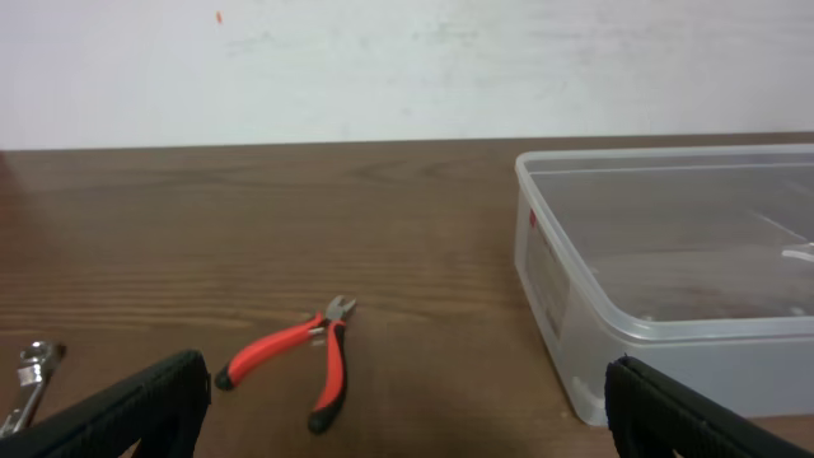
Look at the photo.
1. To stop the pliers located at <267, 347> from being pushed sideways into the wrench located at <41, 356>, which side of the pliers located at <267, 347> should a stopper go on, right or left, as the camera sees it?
left
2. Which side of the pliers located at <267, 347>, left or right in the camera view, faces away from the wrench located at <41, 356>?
right
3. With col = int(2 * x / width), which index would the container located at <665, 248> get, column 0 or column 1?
column 1
